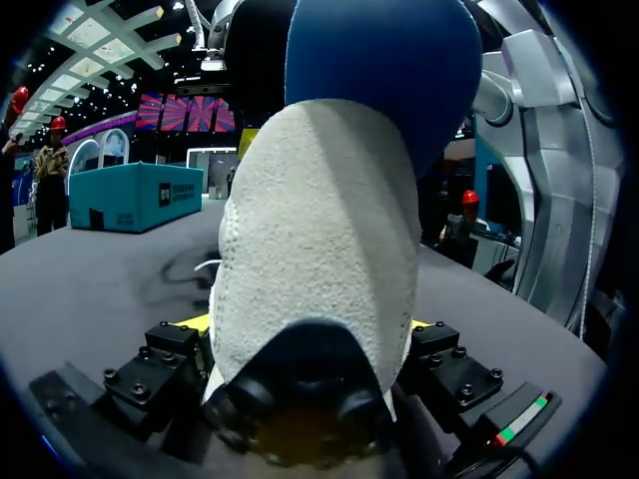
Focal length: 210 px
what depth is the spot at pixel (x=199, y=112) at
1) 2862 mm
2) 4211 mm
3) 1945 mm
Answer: 2)
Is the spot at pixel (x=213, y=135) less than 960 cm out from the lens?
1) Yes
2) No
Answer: 1)
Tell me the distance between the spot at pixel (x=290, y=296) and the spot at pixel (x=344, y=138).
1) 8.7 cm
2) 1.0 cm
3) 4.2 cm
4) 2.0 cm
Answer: 3)
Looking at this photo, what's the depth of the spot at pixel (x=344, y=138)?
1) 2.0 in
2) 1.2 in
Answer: 1)
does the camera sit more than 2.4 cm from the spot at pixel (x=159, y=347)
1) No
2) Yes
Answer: 2)
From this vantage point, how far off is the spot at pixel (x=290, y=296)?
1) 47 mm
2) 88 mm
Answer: 1)
